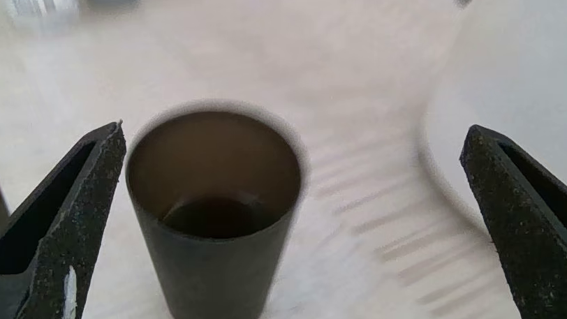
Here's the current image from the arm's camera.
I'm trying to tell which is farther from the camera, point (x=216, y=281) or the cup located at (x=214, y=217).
the cup located at (x=214, y=217)
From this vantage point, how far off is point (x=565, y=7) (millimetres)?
235 mm
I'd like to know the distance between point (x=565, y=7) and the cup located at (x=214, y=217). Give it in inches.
8.2 in
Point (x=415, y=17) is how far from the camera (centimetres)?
54.8 cm
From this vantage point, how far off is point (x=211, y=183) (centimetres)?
24.4 cm
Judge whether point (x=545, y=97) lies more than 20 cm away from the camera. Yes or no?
yes
